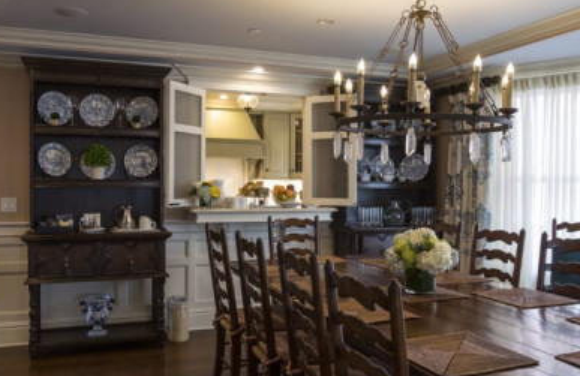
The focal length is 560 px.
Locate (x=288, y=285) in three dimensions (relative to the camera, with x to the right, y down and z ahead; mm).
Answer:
(-6, 409, 2372)

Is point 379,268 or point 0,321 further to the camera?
point 0,321

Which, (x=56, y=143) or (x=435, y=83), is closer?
(x=56, y=143)

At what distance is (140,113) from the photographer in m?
5.01

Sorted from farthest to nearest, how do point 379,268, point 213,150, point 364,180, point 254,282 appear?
point 213,150, point 364,180, point 379,268, point 254,282

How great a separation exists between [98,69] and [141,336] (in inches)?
88.9

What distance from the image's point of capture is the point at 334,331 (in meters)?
1.88

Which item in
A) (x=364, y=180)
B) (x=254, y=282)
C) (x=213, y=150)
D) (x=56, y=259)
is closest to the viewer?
(x=254, y=282)

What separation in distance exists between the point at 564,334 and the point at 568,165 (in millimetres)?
2954

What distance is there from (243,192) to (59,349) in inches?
90.0

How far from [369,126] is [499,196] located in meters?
2.76

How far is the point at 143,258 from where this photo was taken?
478cm

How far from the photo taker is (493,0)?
3.55 meters

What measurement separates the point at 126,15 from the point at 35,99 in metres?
1.29

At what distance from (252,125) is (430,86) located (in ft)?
7.81

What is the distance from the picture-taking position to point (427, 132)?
2857 millimetres

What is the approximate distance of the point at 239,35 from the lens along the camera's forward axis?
14.6ft

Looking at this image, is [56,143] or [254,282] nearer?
[254,282]

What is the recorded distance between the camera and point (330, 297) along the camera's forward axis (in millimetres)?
1877

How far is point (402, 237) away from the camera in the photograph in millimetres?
3045

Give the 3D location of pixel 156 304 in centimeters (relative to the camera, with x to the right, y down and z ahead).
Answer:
(-113, 99, 479)

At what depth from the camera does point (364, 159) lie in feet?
18.9

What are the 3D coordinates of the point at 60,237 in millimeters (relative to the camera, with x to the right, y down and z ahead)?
(-1837, 396, 4529)
